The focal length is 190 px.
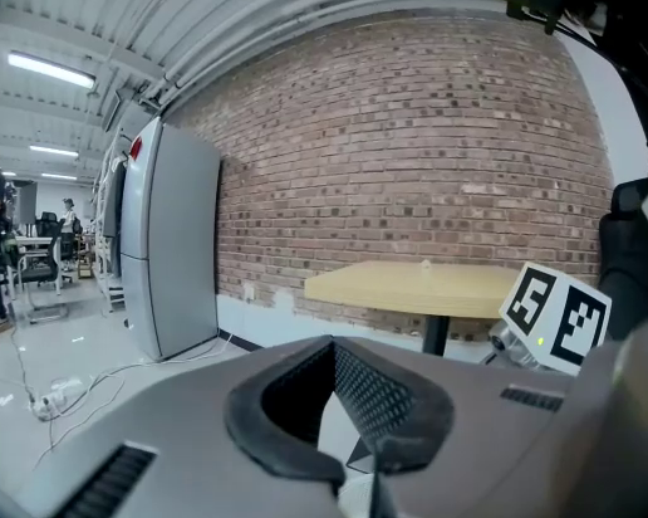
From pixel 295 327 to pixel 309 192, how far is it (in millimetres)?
835

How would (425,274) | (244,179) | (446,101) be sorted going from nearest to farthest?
1. (425,274)
2. (446,101)
3. (244,179)

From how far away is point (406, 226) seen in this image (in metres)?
0.872

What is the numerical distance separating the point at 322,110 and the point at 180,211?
1.121 m

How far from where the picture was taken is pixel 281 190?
1.139m

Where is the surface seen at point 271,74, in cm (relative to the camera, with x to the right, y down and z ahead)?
(-43.8, -147.5, 111.9)

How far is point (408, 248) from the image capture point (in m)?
0.877

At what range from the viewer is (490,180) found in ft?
2.235

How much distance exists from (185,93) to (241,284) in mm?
2720

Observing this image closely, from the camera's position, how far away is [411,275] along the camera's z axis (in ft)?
1.560

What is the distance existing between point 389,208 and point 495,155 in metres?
0.615

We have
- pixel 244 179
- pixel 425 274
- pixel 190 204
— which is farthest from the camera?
pixel 244 179

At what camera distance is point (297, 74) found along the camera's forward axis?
3.382ft

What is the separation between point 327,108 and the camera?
97.1 cm

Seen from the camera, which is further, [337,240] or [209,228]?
[209,228]

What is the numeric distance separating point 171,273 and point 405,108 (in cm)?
169.9

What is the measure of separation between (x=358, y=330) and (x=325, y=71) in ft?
5.496

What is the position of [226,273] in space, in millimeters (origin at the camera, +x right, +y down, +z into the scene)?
(-760, 119, 1403)

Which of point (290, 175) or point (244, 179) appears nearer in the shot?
point (290, 175)

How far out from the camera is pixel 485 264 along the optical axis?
73.3 cm

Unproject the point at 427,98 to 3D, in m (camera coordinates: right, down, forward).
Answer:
(0.555, -0.858, 0.741)

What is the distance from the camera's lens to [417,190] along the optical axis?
83.2 centimetres
